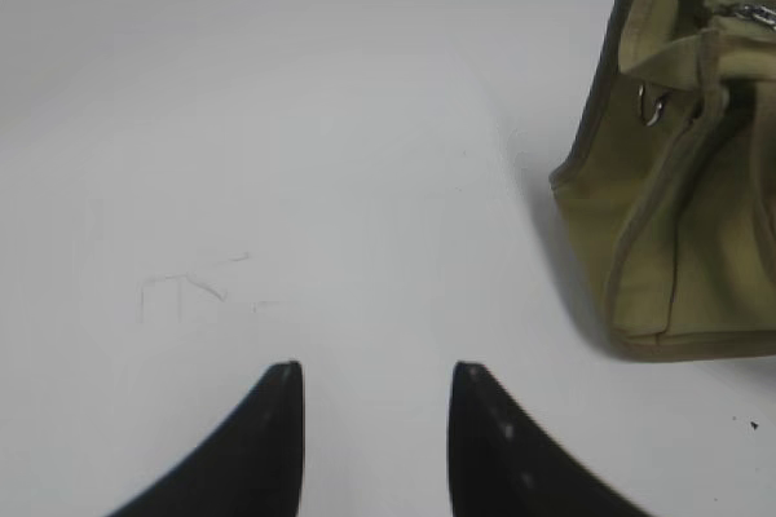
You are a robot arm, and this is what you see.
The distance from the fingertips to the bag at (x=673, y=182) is 26.7 cm.
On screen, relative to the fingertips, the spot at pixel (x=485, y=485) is lower.
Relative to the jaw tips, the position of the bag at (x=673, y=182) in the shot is higher.
